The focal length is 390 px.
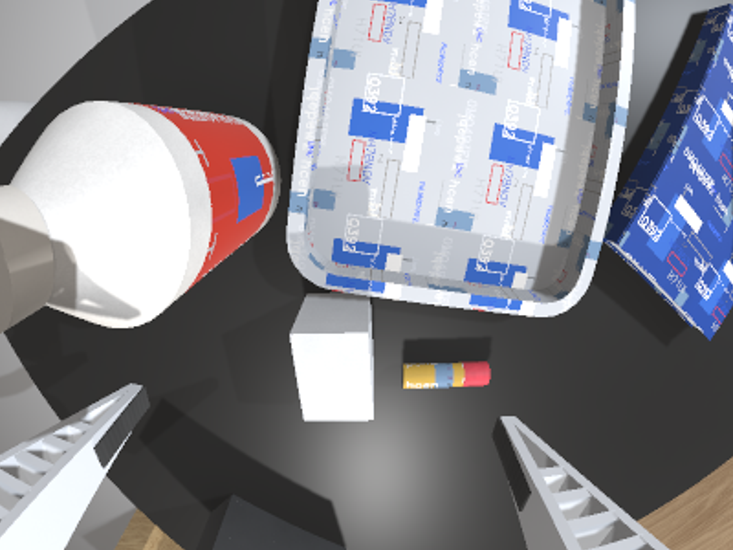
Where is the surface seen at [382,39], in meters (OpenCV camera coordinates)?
(0.007, -0.112, 0.159)

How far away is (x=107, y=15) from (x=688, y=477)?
4.763 ft

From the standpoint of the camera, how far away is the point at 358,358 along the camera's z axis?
0.545 ft

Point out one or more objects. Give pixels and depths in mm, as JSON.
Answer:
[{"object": "book", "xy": [704, 176], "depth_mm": 155}, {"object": "tray", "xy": [462, 105], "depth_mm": 169}, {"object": "battery", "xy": [444, 374], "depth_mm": 208}, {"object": "bottle", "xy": [110, 215], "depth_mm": 74}, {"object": "block", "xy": [334, 356], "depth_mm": 166}]

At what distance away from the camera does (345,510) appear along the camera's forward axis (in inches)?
10.64

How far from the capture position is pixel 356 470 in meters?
0.252

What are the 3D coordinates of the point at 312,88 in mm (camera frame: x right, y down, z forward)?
(-24, -80, 152)

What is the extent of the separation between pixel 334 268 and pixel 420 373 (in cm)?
7.6

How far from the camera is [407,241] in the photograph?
19.3cm

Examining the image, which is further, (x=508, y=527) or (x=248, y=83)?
(x=508, y=527)

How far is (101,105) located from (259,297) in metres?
0.142

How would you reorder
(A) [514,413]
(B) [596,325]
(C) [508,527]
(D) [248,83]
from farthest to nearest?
(C) [508,527], (A) [514,413], (B) [596,325], (D) [248,83]

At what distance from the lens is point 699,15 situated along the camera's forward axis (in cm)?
14.0

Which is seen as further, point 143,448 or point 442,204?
point 143,448

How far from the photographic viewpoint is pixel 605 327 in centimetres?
21.2

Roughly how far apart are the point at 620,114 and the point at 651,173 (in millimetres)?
39

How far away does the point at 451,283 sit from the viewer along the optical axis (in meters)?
0.193

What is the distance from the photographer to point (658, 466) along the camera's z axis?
26.3 cm
